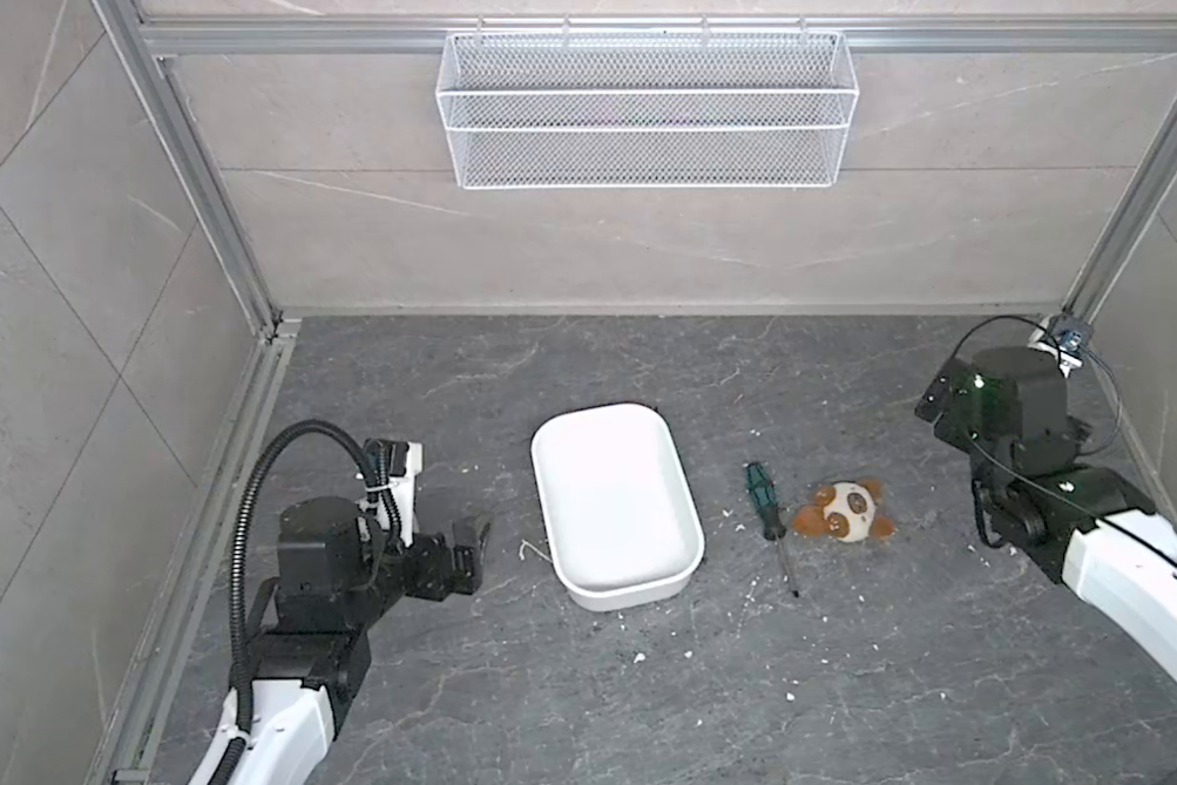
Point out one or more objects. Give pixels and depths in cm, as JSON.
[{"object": "white wire mesh basket", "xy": [511, 117], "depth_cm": 90.0}, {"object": "white plastic bin", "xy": [623, 521], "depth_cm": 101.3}]
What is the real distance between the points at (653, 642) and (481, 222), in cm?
59.0
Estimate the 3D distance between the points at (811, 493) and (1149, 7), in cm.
64.9
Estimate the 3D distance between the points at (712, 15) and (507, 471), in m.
0.58
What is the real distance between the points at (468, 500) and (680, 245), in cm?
44.3
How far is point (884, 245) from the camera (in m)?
1.17
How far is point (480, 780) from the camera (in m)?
0.83
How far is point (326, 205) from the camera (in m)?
1.12
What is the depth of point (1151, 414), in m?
1.11
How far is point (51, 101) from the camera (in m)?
0.82
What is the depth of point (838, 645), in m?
0.92
